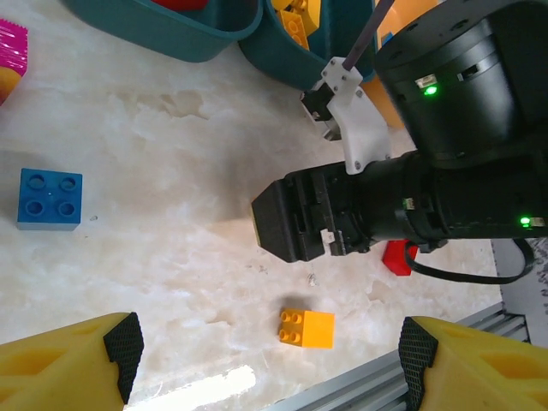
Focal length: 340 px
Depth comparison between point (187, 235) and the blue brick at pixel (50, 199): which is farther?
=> Point (187, 235).
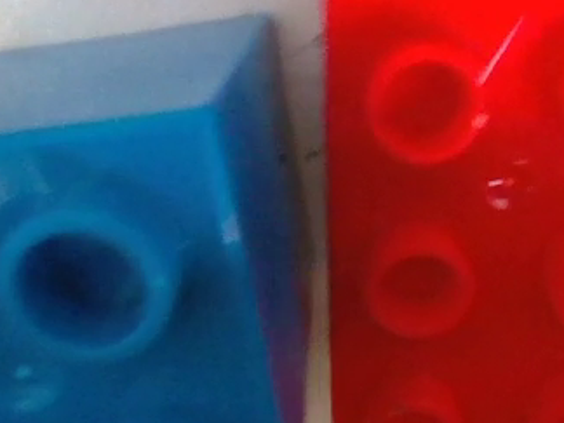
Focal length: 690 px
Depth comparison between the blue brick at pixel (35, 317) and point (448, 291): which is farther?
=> Point (448, 291).
